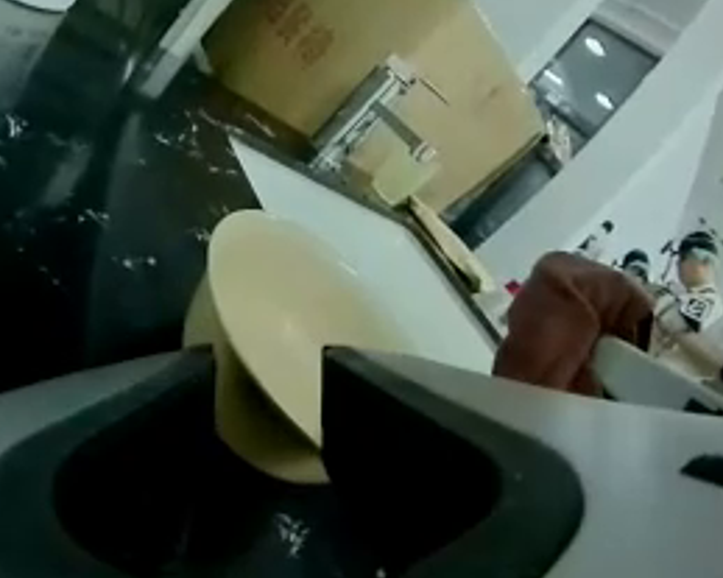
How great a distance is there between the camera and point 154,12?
1.700ft

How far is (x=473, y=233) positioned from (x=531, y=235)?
1.183 ft

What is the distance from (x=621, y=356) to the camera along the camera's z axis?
223 mm

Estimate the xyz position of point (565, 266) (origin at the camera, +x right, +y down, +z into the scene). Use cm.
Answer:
(11.7, -0.8, 24.4)

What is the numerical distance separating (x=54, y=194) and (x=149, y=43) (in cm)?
29.3

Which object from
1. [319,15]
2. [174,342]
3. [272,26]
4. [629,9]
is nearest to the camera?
[174,342]

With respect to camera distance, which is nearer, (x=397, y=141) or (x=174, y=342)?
(x=174, y=342)

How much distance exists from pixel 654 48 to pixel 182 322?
5610 millimetres

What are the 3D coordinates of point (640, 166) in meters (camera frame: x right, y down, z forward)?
(1.169, -0.427, 1.609)

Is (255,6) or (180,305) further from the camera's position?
(255,6)

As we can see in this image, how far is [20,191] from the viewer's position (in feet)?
0.436

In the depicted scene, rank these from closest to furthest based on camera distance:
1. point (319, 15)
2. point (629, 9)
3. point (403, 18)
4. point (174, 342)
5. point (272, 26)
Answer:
1. point (174, 342)
2. point (403, 18)
3. point (319, 15)
4. point (272, 26)
5. point (629, 9)

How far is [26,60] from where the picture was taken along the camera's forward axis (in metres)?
0.171

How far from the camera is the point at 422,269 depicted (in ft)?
2.080

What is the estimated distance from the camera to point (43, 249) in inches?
5.15

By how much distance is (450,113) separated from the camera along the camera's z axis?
73.0cm

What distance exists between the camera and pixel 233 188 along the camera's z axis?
290 mm

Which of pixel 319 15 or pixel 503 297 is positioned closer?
pixel 319 15

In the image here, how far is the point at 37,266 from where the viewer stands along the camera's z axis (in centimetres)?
12.6

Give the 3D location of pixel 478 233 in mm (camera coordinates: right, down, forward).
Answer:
(585, -260, 2128)

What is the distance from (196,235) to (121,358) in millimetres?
97

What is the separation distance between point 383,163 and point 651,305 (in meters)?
0.528

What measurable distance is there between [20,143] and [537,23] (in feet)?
4.248
